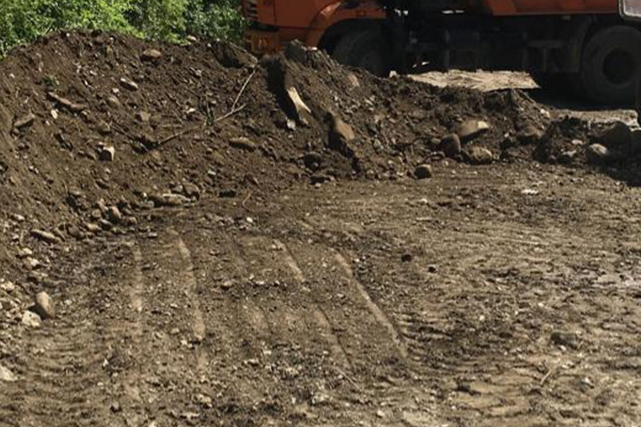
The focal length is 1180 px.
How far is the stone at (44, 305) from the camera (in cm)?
587.1
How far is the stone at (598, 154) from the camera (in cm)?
1003.1
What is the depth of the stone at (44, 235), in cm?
704.3
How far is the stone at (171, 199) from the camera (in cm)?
826.6
